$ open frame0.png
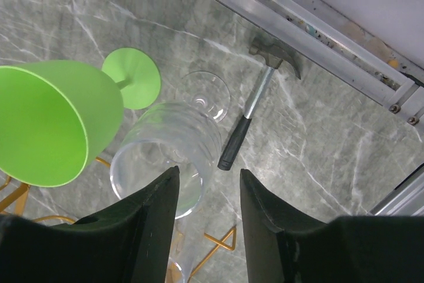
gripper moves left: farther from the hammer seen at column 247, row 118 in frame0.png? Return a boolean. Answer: True
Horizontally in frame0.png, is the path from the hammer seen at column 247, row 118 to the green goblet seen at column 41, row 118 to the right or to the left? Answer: left
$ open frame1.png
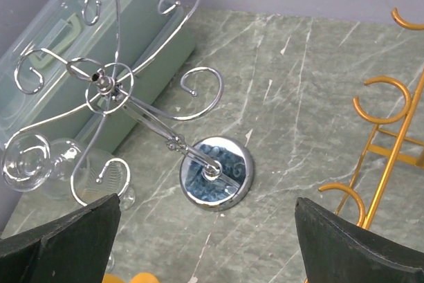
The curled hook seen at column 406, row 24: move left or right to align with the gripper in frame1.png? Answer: left
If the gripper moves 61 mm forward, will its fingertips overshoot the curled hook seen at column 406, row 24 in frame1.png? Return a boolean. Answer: False
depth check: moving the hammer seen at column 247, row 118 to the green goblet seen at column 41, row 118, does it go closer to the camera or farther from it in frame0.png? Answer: closer
